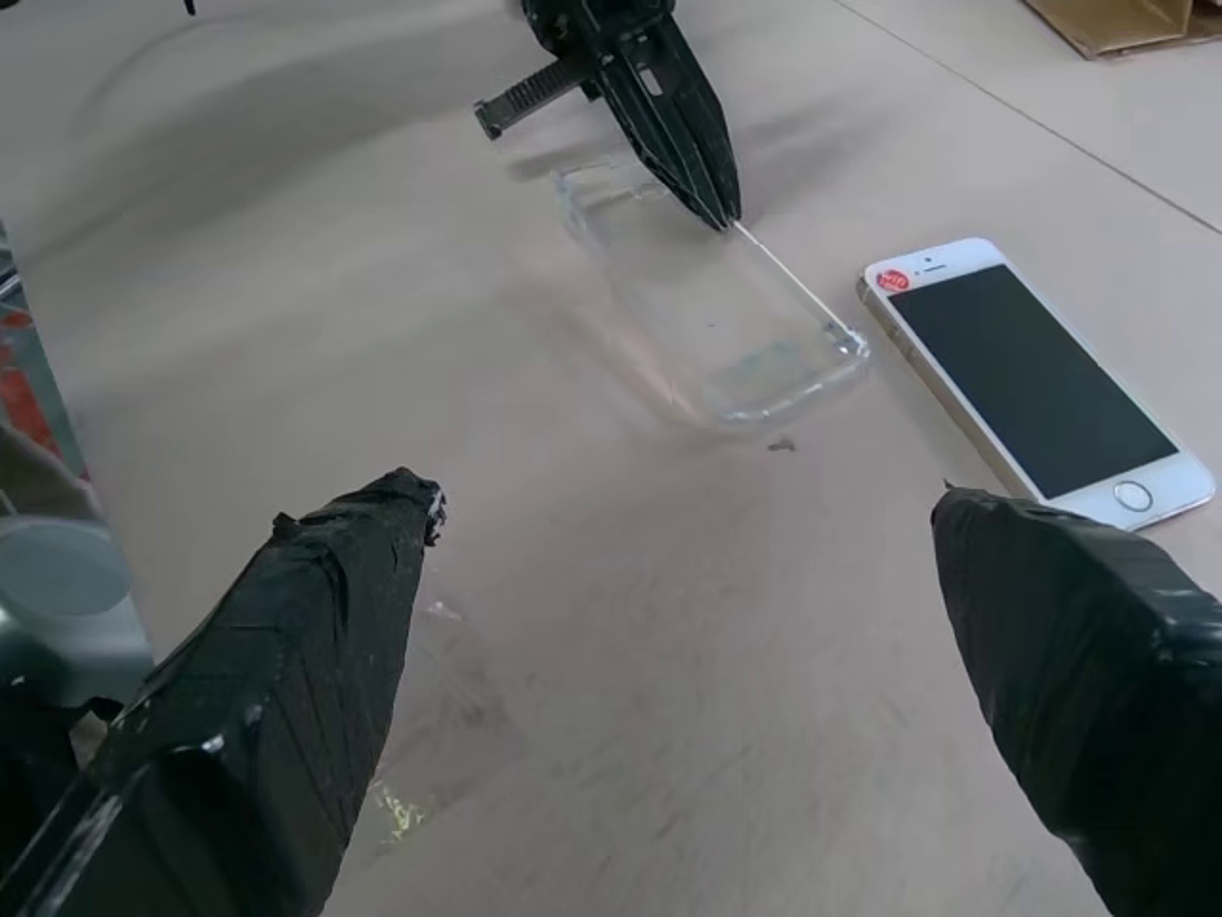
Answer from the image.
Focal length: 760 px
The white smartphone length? around 11.4 cm
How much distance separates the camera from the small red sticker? around 25.9 cm
